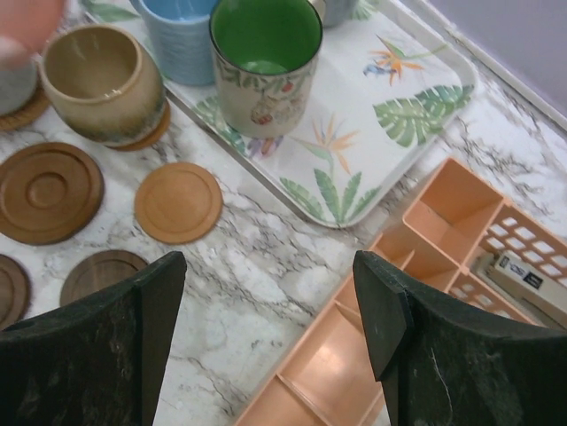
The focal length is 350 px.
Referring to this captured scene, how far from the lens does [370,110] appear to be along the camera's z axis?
42.3 cm

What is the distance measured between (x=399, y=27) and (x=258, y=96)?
0.28 meters

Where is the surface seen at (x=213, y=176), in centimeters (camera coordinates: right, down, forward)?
(-7.9, -4.2, 38.3)

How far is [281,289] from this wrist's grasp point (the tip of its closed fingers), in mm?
212

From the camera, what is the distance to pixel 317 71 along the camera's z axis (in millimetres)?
431

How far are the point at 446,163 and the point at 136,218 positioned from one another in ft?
1.01

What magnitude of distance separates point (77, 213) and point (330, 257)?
0.26 metres

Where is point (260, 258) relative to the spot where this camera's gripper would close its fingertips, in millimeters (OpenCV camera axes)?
(-19, 27, 211)

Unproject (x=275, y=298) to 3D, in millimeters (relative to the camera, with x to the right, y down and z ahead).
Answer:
(-10, 84, 350)

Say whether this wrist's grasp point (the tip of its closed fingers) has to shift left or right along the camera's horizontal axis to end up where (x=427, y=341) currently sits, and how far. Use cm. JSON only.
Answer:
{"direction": "right", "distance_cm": 3.8}

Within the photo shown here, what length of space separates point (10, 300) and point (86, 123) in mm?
178

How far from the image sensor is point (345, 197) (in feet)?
1.27

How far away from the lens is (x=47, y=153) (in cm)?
36.3

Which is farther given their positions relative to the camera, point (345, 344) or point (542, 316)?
point (542, 316)

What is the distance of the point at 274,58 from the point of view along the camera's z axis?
1.313 ft

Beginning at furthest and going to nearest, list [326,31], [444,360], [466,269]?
[326,31] > [466,269] > [444,360]

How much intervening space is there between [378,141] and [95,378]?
388 millimetres

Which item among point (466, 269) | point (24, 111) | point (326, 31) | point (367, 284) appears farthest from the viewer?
point (326, 31)

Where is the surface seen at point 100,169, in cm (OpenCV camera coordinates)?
(-19.8, -4.8, 37.2)

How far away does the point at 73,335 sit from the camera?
0.07 metres

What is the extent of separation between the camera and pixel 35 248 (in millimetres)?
341

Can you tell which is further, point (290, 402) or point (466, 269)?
point (290, 402)

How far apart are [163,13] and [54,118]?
0.559 ft

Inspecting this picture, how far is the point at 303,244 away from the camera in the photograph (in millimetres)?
370

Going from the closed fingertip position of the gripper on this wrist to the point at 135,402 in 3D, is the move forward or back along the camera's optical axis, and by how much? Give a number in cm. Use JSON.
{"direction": "back", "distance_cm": 5.3}

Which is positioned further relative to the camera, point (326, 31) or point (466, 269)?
point (326, 31)

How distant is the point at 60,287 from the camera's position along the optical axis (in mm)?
332
